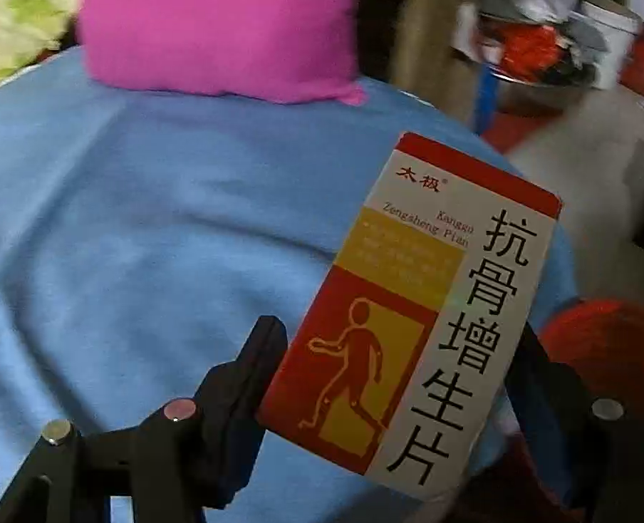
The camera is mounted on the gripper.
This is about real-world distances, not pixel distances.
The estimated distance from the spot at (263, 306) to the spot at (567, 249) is 30.1 centimeters.
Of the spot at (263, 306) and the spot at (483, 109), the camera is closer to the spot at (263, 306).
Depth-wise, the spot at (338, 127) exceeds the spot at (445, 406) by 32.9 centimeters.
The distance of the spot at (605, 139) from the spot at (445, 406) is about 149.4 centimeters.
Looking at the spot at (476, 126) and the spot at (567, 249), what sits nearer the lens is the spot at (567, 249).
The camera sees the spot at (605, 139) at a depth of 119.0 centimeters.
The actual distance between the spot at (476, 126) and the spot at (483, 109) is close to 6.6 centimeters.
